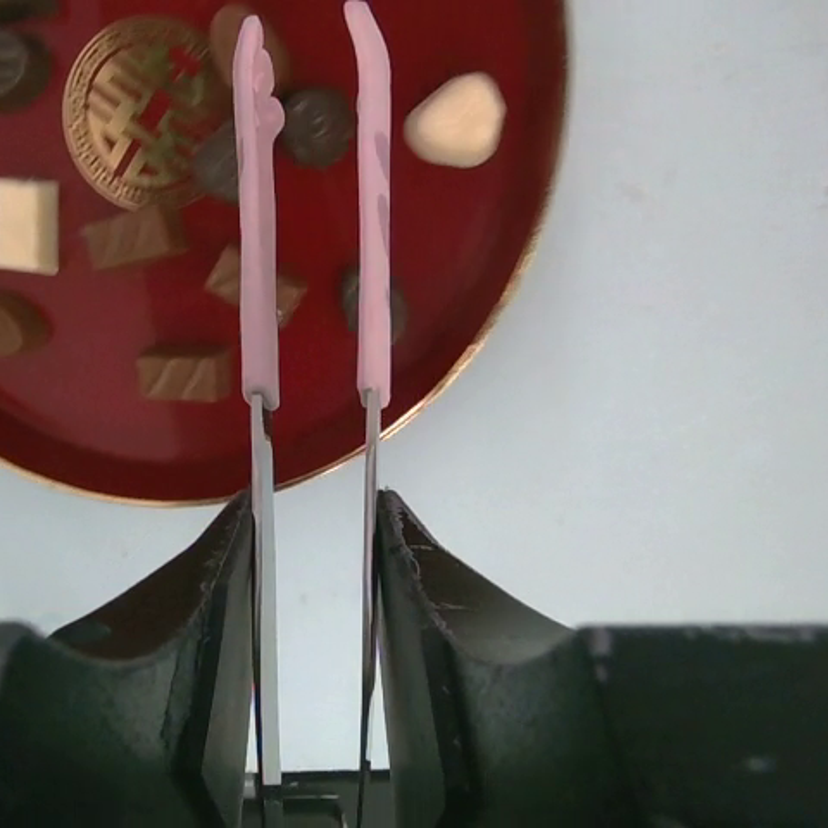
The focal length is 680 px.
In a left-right flipped copy of this image, is the gold medallion to the left or right of the gripper?
=> right
Which side of the gold medallion do I nudge, left or right, so it ends up closer to the middle of the image?
=> left
